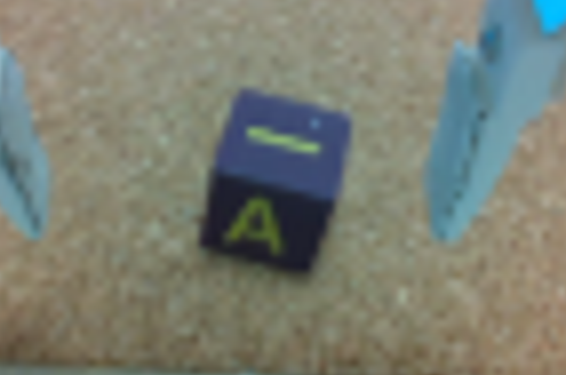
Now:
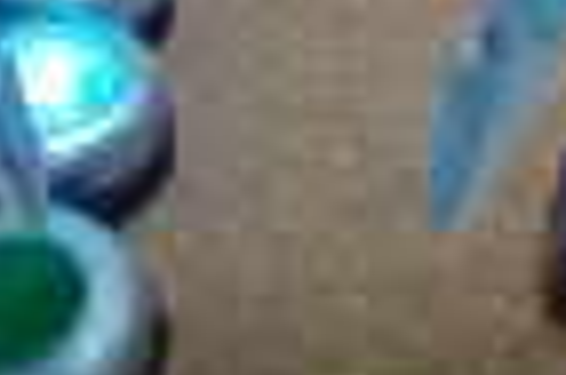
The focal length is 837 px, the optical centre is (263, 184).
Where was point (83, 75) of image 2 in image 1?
out of view
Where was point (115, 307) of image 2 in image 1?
out of view
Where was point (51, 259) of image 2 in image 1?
out of view
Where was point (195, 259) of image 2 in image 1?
out of view
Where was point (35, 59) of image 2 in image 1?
out of view
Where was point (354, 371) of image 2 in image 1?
out of view
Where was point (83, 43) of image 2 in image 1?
out of view
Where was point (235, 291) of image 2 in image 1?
out of view
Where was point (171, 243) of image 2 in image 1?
out of view
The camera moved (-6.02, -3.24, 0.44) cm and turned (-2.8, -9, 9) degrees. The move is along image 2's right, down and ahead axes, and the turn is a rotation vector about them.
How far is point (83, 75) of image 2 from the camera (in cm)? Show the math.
Same point in image 1: out of view, so can't triangulate
Depth by eye ≈ 26.1 cm
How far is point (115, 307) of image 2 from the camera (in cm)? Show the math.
Same point in image 1: out of view, so can't triangulate
Depth by eye ≈ 21.4 cm
